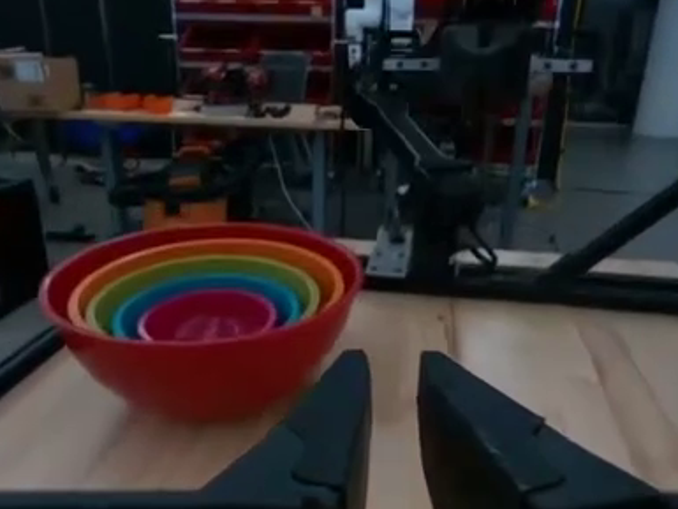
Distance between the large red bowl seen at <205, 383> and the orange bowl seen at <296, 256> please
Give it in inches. 7.5 inches.
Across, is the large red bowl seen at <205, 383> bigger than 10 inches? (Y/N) N.
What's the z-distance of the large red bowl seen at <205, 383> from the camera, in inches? 15.3 inches.
